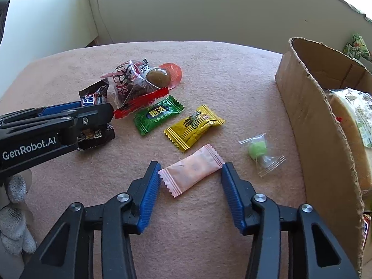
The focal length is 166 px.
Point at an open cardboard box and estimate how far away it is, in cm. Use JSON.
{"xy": [311, 105], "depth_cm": 9.5}
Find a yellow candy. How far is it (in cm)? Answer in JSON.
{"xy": [193, 126], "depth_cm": 13.5}
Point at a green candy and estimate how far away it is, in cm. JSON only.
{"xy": [158, 115], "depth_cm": 14.8}
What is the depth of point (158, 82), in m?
0.17
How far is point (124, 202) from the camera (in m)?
0.07
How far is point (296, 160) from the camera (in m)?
0.12
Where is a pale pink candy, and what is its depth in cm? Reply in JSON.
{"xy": [191, 172], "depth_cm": 11.6}
